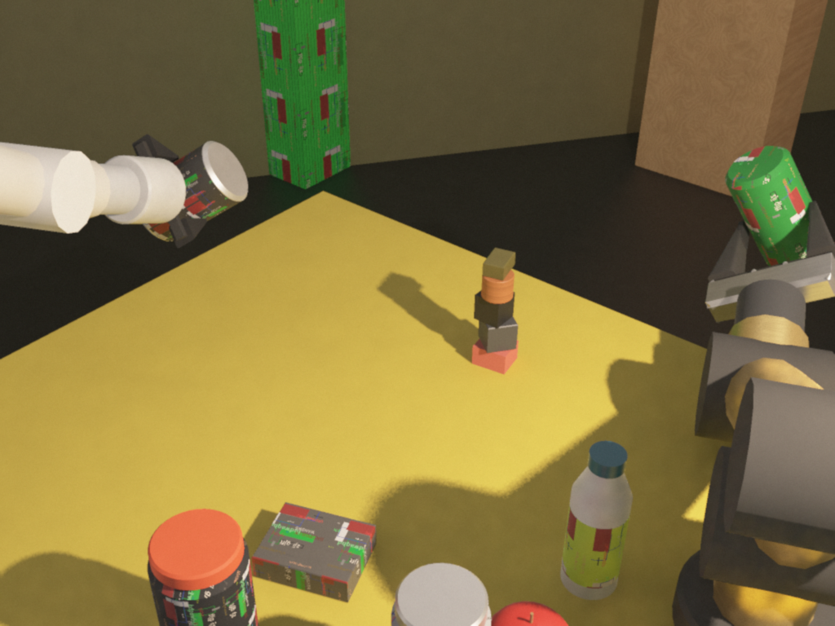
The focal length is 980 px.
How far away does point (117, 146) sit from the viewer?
305.9cm

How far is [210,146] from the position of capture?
1072 mm

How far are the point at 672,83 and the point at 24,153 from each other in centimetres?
260.7

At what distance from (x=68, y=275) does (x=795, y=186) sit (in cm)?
216.1

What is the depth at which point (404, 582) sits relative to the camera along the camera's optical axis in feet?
2.248

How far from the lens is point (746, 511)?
60.1 centimetres

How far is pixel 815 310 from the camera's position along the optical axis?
2.620m

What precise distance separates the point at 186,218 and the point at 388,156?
91.53 inches

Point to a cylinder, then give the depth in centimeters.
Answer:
[497,288], 103.5 centimeters

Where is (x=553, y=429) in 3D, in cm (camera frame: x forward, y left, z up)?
(101.7, -14.1, -12.1)

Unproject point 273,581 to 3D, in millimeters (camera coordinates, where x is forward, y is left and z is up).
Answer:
(851, 125, -233)

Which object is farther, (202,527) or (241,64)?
(241,64)

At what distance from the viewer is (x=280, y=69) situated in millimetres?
2983

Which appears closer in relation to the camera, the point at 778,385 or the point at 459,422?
the point at 778,385

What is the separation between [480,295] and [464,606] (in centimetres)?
44.9

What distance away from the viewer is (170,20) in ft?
9.483

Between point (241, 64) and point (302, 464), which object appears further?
point (241, 64)

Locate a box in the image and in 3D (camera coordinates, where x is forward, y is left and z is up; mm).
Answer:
(315,551), at (847, 88, -206)

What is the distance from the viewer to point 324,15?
2.937m
